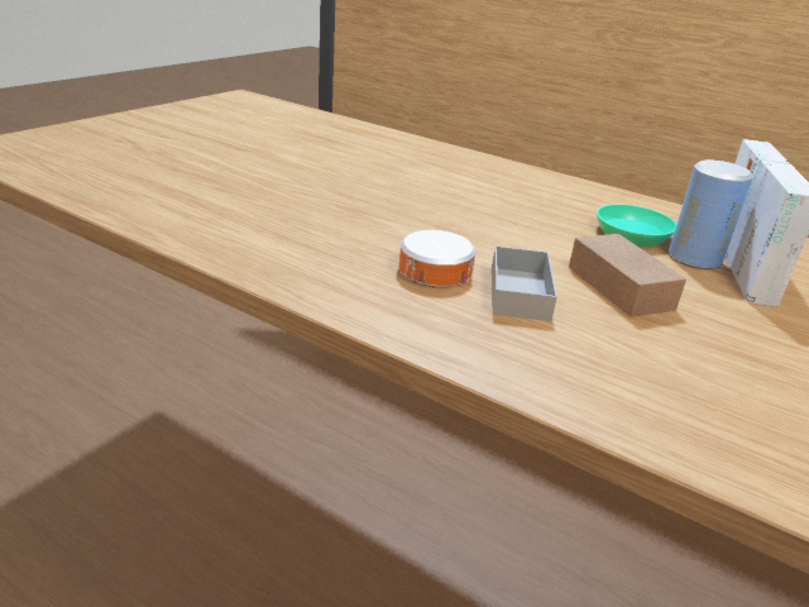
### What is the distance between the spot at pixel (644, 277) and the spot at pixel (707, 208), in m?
Roughly 0.162 m.

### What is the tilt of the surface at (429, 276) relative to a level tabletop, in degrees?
Roughly 90°.

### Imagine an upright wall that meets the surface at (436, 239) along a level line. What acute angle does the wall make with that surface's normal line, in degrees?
Roughly 0°.

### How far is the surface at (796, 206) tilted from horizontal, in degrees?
Roughly 90°.

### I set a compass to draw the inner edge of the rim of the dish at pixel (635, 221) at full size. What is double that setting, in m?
Roughly 0.101 m.

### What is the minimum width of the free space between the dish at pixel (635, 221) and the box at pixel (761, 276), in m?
Roughly 0.062 m.

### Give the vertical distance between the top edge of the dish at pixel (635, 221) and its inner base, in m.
Roughly 0.017 m.

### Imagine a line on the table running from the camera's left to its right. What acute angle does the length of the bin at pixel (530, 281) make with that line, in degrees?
Roughly 84°.

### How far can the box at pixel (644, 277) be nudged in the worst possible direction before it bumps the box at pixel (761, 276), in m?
Roughly 0.099 m.

